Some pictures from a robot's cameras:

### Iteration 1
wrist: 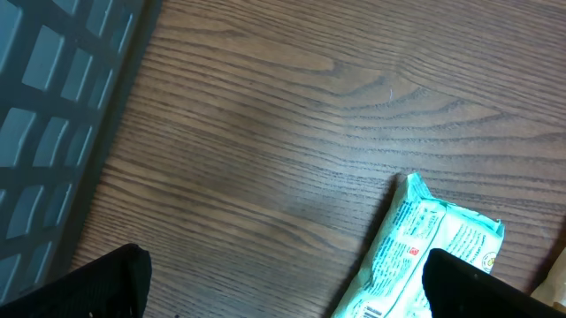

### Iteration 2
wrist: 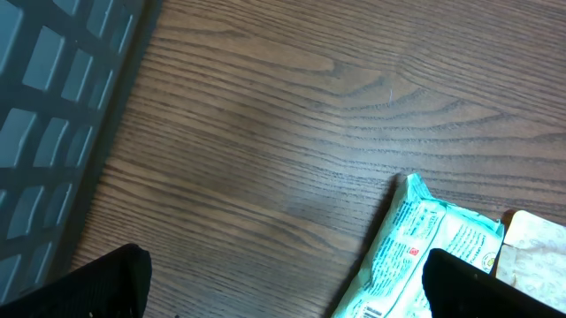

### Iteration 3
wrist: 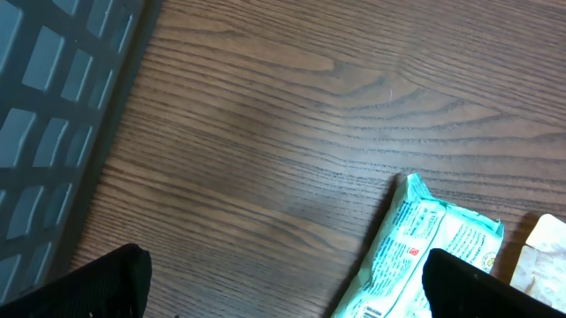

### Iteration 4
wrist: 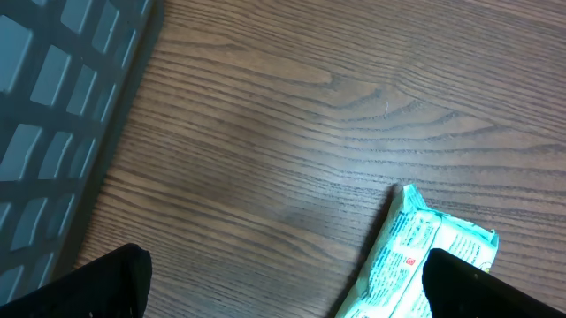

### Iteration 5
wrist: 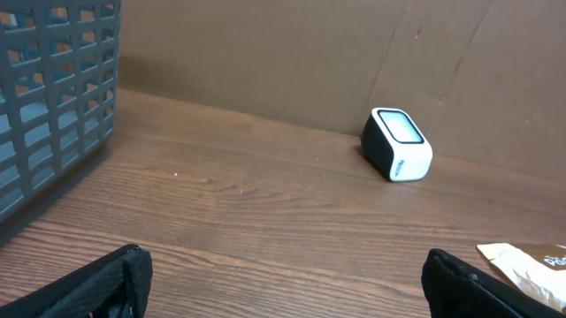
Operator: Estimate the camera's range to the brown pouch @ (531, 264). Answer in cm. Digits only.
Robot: 34
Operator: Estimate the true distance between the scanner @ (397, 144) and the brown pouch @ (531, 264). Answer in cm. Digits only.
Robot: 23
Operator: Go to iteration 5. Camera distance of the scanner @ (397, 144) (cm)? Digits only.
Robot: 48
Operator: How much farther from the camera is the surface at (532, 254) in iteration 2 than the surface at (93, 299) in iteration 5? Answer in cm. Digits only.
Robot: 14
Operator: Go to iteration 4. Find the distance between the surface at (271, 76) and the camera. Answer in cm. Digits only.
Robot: 22
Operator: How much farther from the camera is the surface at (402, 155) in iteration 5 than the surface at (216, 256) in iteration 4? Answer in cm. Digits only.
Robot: 26
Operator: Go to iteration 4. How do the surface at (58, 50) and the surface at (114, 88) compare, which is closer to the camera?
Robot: surface at (58, 50)
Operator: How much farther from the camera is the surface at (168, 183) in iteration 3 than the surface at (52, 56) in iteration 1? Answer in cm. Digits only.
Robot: 9
